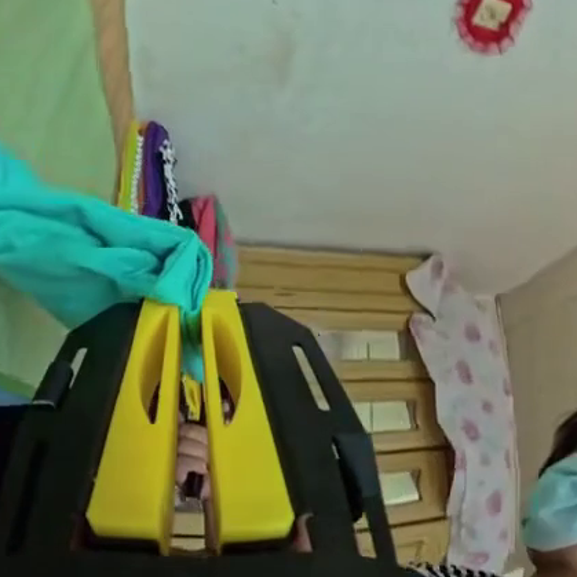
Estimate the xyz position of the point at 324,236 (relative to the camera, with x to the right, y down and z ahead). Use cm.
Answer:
(22.3, -31.9, 237.5)

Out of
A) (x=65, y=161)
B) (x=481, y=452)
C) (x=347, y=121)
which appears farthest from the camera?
(x=481, y=452)

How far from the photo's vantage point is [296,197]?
1.968 m

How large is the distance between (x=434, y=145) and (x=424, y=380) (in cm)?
139.8

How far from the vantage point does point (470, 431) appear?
2217 mm

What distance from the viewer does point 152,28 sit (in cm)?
99.4

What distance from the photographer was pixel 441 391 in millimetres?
2227

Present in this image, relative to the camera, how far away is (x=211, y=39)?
1071 millimetres

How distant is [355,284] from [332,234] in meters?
0.332

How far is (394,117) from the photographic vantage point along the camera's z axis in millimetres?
1457

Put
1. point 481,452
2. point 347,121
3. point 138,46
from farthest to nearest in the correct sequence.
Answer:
point 481,452
point 347,121
point 138,46

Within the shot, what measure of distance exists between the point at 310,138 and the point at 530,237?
5.971ft

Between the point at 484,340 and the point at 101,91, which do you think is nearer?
the point at 101,91

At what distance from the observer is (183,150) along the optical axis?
1551 mm

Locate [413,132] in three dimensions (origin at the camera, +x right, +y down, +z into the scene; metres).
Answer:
(0.545, -0.639, 1.540)

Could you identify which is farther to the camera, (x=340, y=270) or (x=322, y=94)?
(x=340, y=270)

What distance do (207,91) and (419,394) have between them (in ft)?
6.626

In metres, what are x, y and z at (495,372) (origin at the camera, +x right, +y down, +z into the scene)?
(1.458, 0.550, 2.507)

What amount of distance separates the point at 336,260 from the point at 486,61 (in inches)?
57.49

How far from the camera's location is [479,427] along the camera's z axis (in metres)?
2.257

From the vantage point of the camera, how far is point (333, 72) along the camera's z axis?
1.243 meters

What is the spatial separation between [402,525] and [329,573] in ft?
8.270

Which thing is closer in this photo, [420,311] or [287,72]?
[287,72]
